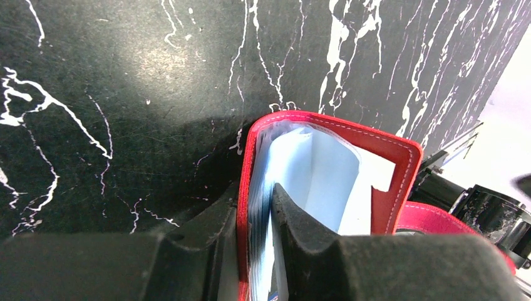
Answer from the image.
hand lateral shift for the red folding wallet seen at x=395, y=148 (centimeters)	7 right
